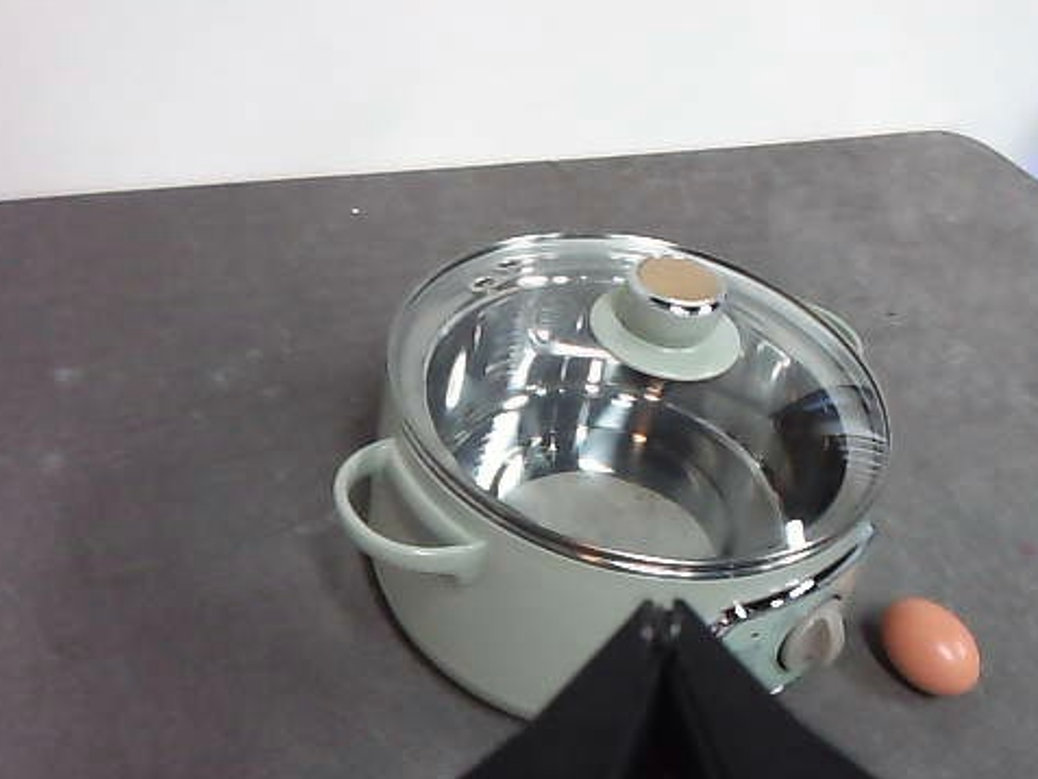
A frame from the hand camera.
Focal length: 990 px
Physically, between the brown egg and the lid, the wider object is the lid.
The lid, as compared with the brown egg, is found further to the left in the image.
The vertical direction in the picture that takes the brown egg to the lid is up.
